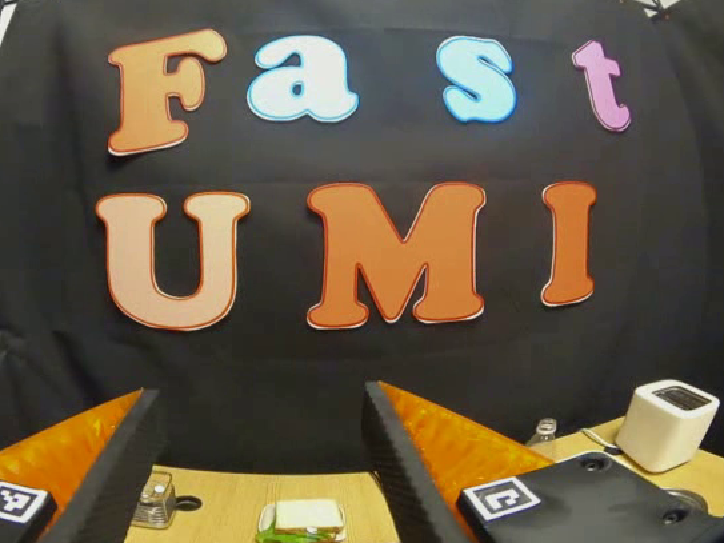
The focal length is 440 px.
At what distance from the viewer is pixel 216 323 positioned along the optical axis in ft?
2.500

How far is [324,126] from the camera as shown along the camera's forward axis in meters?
0.730

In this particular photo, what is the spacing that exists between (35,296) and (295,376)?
0.579 meters

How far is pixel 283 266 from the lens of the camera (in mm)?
759

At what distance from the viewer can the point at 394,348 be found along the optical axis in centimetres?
81.3

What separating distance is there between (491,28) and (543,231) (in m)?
0.484

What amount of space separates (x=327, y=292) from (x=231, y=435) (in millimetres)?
403

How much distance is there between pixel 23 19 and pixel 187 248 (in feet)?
2.610

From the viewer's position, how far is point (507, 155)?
776 millimetres

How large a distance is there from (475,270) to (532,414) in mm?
416

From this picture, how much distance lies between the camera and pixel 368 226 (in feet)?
2.456

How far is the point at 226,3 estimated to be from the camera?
681 mm

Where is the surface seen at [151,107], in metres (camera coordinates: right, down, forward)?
(-0.400, -0.357, 0.692)

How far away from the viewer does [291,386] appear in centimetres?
80.0

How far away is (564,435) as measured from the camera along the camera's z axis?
87.0cm

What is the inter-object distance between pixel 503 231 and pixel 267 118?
0.512 m

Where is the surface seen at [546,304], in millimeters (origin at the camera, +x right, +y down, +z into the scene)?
(390, 92, 841)

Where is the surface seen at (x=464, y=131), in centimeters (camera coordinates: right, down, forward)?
(20.7, -28.7, 75.6)
